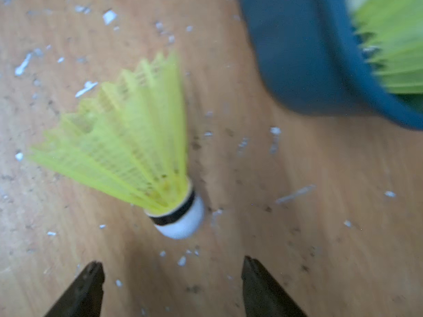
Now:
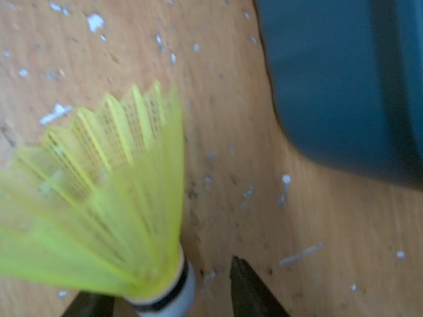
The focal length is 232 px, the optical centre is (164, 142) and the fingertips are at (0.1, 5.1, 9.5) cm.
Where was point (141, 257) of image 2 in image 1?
[159, 184]
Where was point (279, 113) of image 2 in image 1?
[263, 75]
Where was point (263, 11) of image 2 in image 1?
out of view
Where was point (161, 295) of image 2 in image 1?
[176, 209]
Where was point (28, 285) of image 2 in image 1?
[76, 219]
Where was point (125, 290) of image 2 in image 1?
[144, 204]
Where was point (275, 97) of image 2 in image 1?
[258, 61]
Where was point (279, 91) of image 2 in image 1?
[259, 55]
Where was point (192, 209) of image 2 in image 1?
[197, 158]
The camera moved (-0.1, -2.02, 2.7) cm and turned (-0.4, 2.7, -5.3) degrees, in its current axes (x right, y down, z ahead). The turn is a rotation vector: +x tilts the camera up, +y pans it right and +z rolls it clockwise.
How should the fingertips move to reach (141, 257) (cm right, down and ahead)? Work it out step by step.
Match in image 1: (159, 184)
Lens distortion: small
With the camera's turn undone = (159, 184) rotated by (0.4, -2.7, 5.3) degrees = (144, 181)
Disparity in y = 181 - 257 = -76 px
Pixels from centre = 181 - 142 = 39 px
Depth = (focal length × move down - pixels from centre × move ahead) / disparity = (232 × (-2.02) - 39 × 2.7) / (-76) = (-468.64 - 105.3) / (-76) = -573.94 / (-76) = 7.6 cm
Right of the camera ≈ -0.8 cm
Down from the camera ≈ 3.5 cm
From the fingertips = (right, down, depth) - fingertips = (-0.8, 3.5, 7.6) - (0.1, 5.1, 9.5) = (-0.9, -1.6, -1.9) cm
Is that point where the fingertips would close? no
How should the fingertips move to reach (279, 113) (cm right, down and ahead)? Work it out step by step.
Match in image 1: (263, 75)
Lens distortion: small, but non-square pixels can throw off triangulation
Depth ≈ 11.3 cm
Right of the camera = (x - centre x) × depth / focal length = (279 - 164) × 11.3 / 232 = 5.6 cm
Down from the camera = (y - centre y) × depth / focal length = (113 - 142) × 11.3 / 232 = -1.4 cm
From the fingertips = (right, down, depth) - fingertips = (5.6, -1.4, 11.3) - (0.1, 5.1, 9.5) = (5.5, -6.5, 1.8) cm
Is that point where the fingertips would close? no
